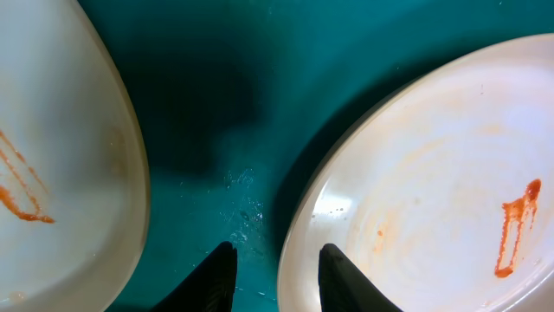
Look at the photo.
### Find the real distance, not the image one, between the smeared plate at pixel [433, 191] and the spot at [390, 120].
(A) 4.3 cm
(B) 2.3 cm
(A)

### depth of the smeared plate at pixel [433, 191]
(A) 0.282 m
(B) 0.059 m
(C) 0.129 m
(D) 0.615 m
(C)

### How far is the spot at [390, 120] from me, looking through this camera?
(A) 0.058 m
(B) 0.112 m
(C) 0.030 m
(B)

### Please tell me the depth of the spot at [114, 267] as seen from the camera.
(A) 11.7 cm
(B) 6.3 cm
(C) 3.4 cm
(A)

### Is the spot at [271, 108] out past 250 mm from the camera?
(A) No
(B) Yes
(A)

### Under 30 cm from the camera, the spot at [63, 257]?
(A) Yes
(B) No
(A)

